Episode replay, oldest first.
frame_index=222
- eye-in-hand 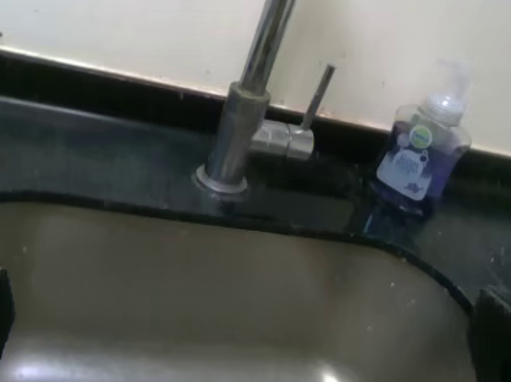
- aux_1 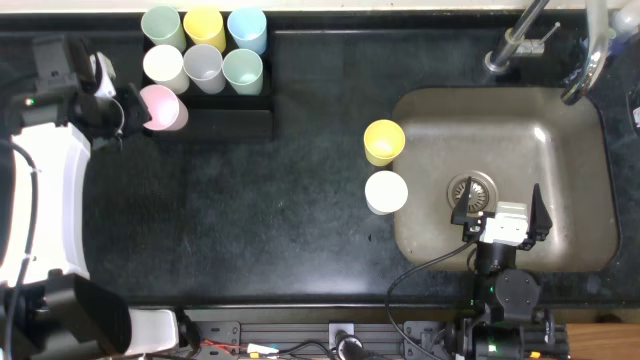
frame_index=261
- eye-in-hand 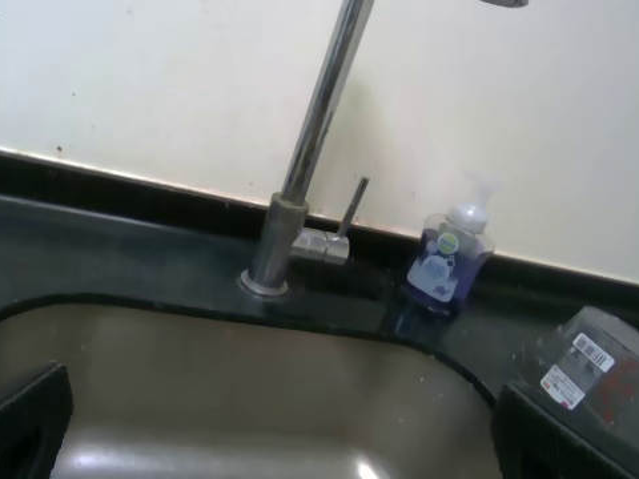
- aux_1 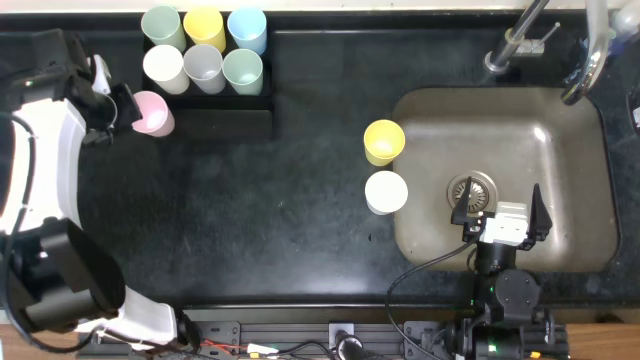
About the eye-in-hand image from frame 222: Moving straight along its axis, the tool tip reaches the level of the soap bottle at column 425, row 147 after 34.3 centimeters.
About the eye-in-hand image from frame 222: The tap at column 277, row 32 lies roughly 30.1 centimeters from the fingertips.
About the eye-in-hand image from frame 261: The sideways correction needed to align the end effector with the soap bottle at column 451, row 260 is 17.9 centimeters to the right.
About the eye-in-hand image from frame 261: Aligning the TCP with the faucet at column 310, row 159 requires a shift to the right.
